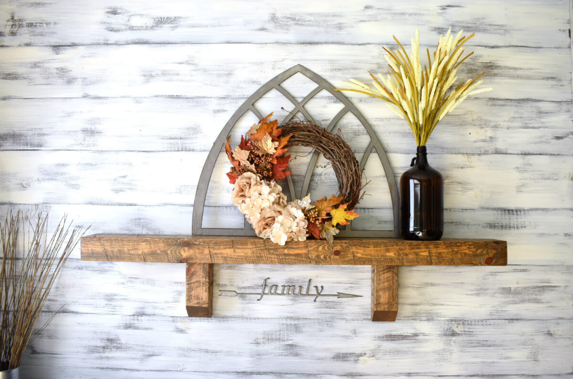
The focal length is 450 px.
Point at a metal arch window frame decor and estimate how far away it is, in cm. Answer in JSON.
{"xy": [312, 163], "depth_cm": 156.9}
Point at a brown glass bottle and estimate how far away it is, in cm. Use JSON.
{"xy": [421, 200], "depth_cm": 143.3}
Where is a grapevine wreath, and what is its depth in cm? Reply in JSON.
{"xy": [274, 166], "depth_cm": 150.6}
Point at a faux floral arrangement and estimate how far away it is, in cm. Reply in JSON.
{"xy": [423, 83], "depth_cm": 156.1}
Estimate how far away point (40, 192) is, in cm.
161.5
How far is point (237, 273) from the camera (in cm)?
158.7
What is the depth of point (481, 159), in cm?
158.7
